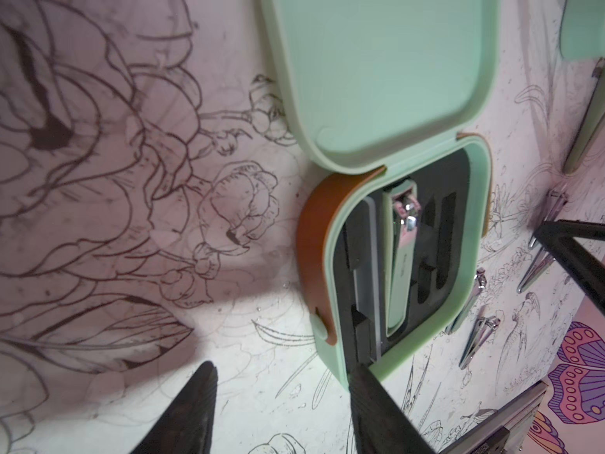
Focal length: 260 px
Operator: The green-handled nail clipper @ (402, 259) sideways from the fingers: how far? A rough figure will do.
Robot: Right 5 cm
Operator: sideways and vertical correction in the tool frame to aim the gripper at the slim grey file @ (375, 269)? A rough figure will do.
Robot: Right 4 cm, then up 2 cm
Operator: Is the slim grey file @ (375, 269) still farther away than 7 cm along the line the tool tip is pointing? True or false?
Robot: False
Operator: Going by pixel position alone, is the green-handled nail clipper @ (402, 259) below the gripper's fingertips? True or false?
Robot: False
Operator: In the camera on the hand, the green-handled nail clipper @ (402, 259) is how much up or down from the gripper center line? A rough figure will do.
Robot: Up 2 cm
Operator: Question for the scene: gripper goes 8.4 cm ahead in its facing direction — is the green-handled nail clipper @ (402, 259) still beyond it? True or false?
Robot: False
